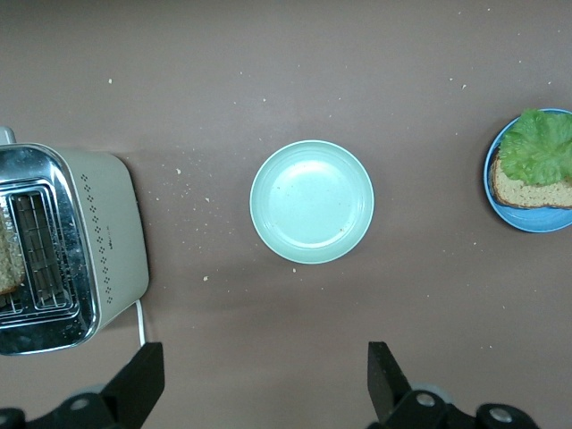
How far do you have to raise or lower the gripper, in its own frame, to point straight at the toaster?
Up by 3.8 centimetres.
How far must the jaws travel forward to reach the level of the toaster?
23.6 centimetres.
Is the toaster left or right of the gripper, and by how much?
Left by 24.0 centimetres.
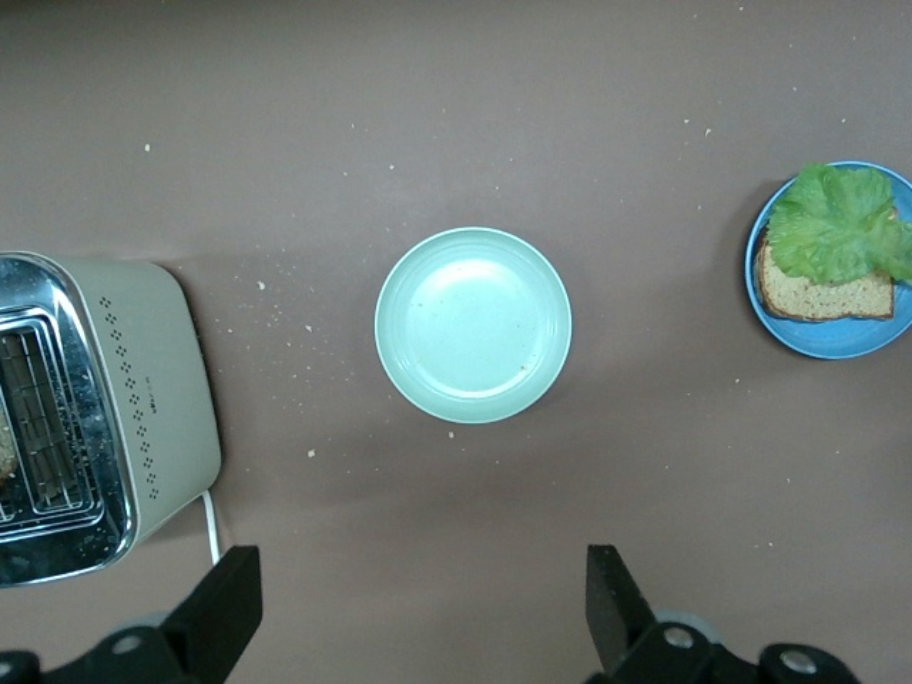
How far must the jaws travel forward to reach the level of the toaster?
24.1 centimetres.
Is the toaster left or right of the gripper, and by how much?
Left by 25.2 centimetres.
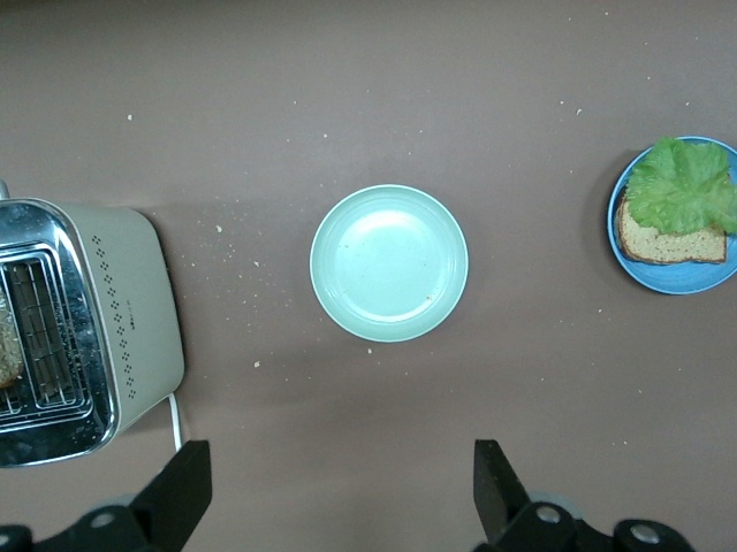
How far must the jaws travel forward to reach the level of the toaster?
24.3 centimetres.
Is the toaster left or right of the gripper, and by how much?
Left by 25.0 centimetres.
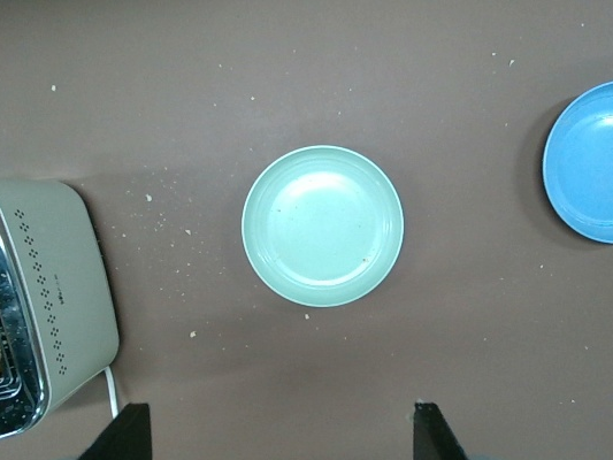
How far must the jaws travel forward to reach the level of the toaster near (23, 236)?
25.8 centimetres.
Is the toaster left or right of the gripper, and by how much?
Left by 26.3 centimetres.
